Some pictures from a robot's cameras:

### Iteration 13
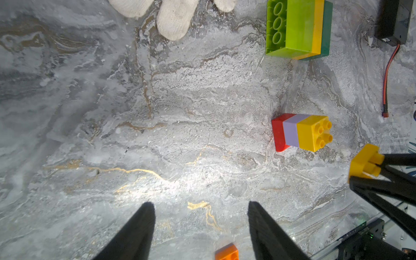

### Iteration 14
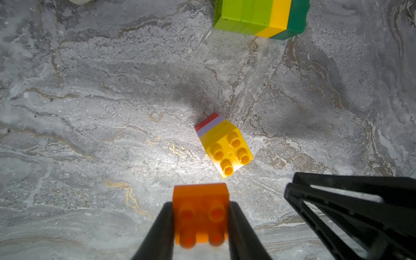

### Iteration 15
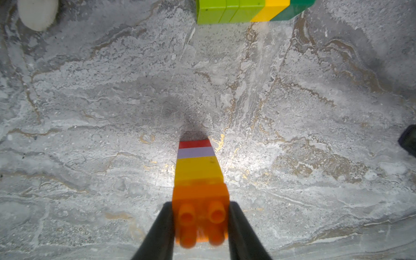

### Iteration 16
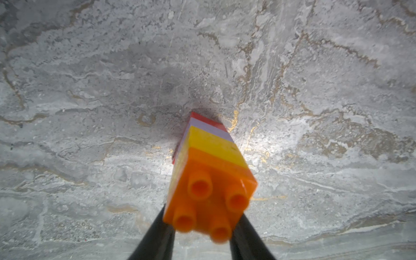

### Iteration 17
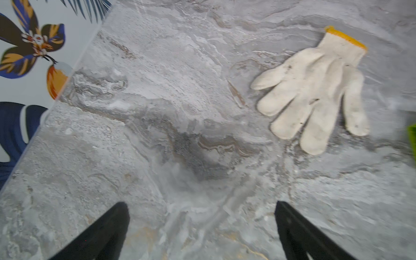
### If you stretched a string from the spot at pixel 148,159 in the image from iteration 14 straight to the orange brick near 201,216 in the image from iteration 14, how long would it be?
0.122 m

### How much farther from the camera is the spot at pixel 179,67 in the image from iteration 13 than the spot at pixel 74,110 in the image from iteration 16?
0.039 m

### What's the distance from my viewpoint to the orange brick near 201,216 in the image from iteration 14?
0.088 m

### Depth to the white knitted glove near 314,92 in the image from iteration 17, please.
0.238 m

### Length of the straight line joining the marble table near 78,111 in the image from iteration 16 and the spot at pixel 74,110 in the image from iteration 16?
0.003 m

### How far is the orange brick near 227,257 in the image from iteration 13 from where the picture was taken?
0.217 m

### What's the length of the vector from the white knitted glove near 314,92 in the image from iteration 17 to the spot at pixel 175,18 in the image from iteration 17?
0.288 m

